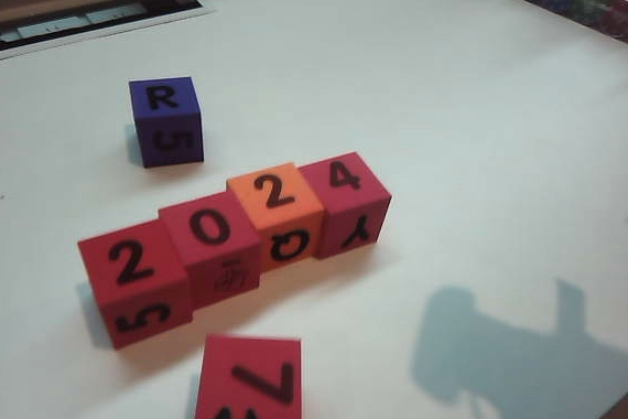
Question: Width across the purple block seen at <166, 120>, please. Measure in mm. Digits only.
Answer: 50

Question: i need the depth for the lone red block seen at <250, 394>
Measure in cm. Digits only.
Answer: 24.3

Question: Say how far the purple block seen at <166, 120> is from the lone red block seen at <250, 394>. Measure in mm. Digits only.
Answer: 229

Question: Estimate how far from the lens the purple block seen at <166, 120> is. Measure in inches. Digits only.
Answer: 15.2

